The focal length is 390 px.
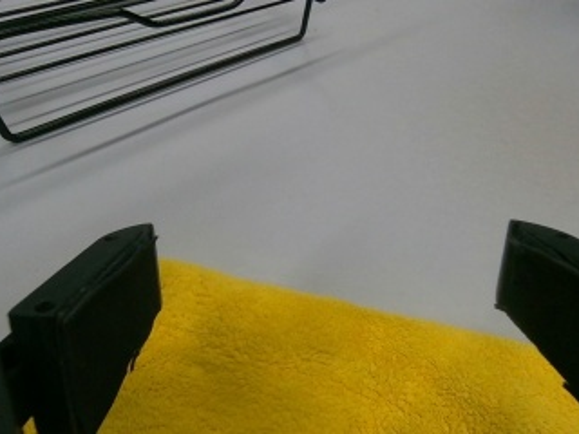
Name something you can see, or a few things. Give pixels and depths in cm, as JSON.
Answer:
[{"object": "yellow cloth", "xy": [337, 371], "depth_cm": 13.8}]

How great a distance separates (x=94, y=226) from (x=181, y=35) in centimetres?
16.3

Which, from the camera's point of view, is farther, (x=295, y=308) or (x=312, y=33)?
(x=312, y=33)

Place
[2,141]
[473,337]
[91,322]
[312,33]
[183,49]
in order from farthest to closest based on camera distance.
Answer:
[312,33], [183,49], [2,141], [473,337], [91,322]

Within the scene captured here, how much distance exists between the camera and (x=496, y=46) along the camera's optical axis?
31.5 centimetres

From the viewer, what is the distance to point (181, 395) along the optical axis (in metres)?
0.127

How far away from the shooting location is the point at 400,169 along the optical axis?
0.210m

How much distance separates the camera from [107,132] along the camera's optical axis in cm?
19.8

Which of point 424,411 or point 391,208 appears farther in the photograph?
point 391,208

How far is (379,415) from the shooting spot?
0.130 metres

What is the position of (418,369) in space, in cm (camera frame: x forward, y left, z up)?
(14.1, -4.7, -5.5)

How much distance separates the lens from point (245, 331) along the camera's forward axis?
143 millimetres

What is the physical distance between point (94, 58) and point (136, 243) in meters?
0.202

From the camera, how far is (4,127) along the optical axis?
17.9 cm

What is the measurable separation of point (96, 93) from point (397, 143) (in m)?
0.171

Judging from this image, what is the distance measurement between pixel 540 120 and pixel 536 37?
0.424 ft

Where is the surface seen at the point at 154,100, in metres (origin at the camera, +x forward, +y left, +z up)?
(0.219, 0.076, 0.066)

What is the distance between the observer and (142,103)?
0.706ft
